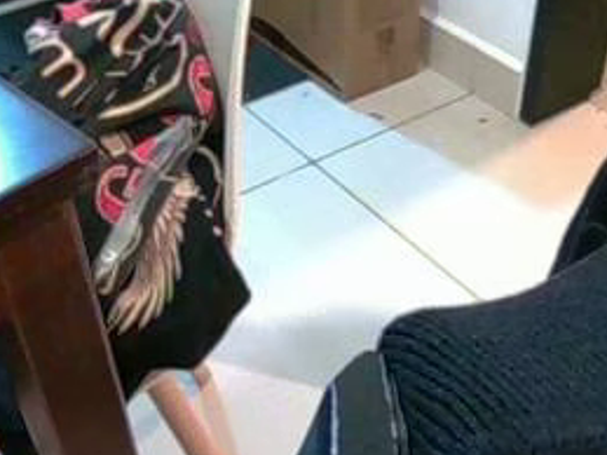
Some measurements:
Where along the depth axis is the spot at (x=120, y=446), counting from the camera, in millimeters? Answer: 536
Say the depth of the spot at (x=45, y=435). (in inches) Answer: 19.9
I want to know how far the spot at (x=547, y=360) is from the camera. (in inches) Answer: 3.5
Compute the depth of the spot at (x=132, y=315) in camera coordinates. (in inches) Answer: 25.4
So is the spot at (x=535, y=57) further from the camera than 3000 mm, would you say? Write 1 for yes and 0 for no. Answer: 0
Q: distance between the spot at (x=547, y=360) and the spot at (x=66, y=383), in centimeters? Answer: 42.2
